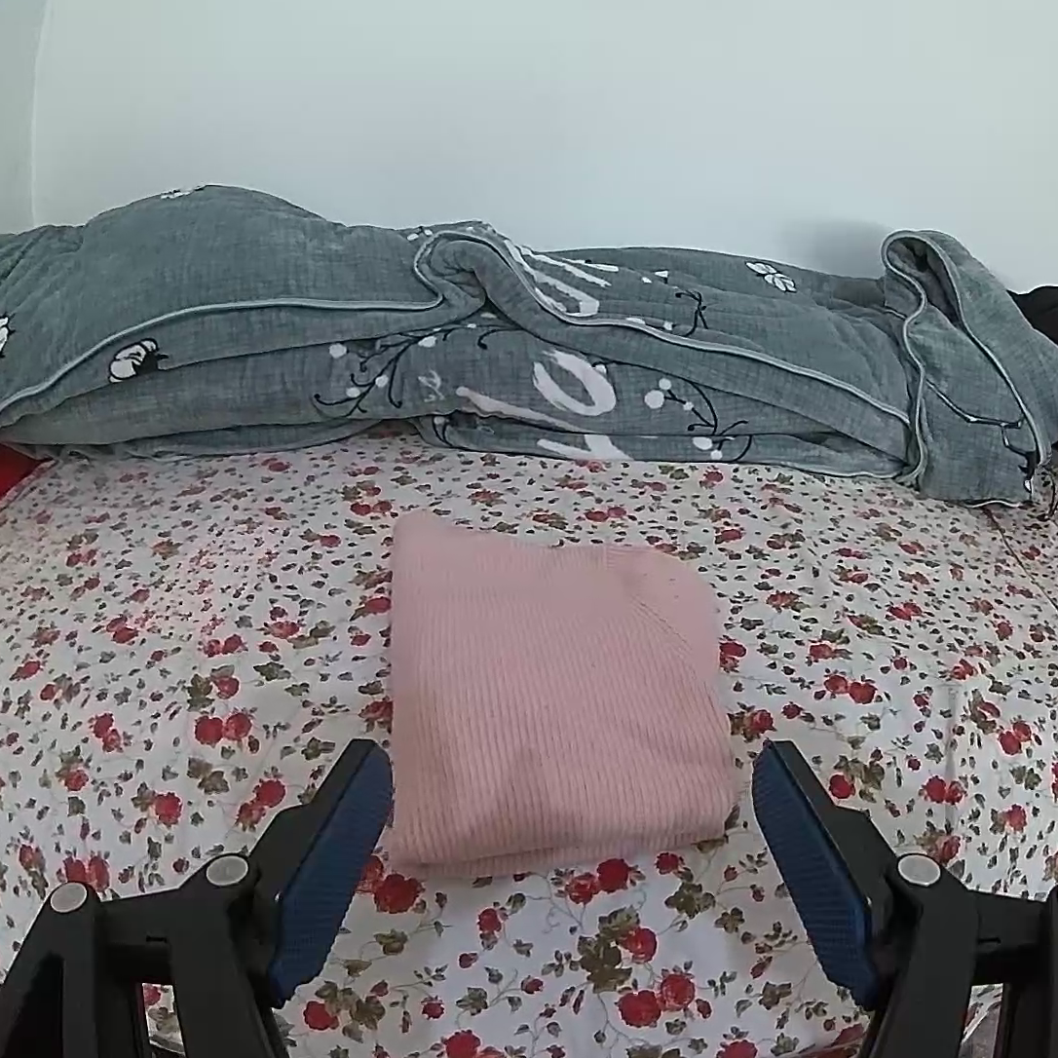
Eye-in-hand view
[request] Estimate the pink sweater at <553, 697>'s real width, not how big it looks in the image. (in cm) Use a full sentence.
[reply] The pink sweater at <553, 697> is roughly 18.0 cm across.
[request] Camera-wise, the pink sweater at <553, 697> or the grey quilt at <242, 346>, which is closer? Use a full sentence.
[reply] Of the pink sweater at <553, 697> and the grey quilt at <242, 346>, the lower depth value goes to the pink sweater.
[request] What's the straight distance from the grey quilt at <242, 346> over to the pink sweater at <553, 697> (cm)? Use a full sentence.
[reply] From the grey quilt at <242, 346> to the pink sweater at <553, 697> it is 51.4 cm.
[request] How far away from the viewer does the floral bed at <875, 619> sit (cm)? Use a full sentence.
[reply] The distance between the lens and the floral bed at <875, 619> is 46.2 cm.
